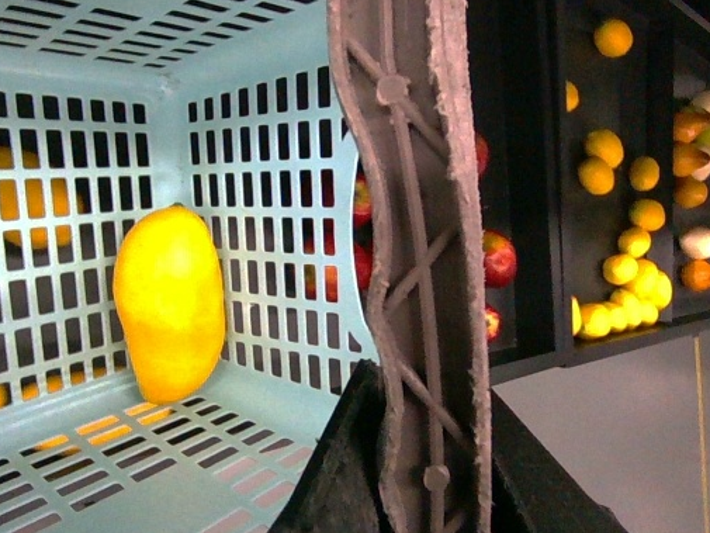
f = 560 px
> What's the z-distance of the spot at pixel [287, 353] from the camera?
Depth: 0.320 metres.
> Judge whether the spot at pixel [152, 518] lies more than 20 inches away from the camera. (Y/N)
N
